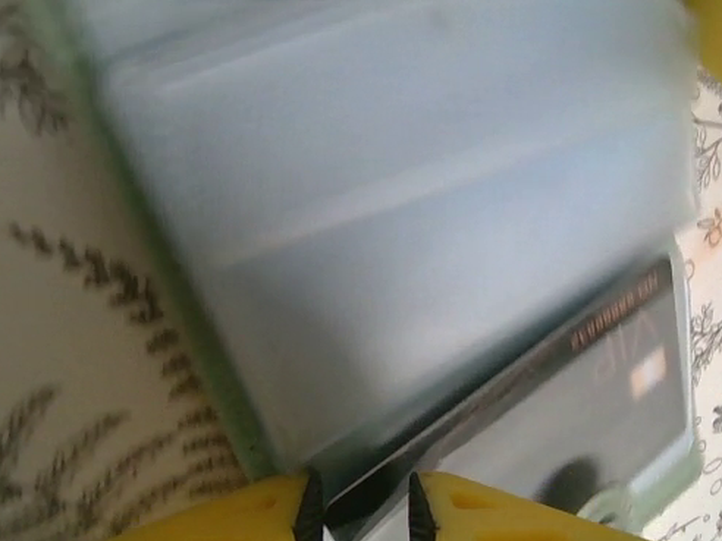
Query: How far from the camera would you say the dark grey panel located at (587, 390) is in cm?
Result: approximately 13.1 cm
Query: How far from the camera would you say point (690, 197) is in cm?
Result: approximately 13.7 cm
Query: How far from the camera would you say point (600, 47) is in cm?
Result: approximately 11.0 cm
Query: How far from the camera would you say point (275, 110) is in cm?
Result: approximately 8.0 cm
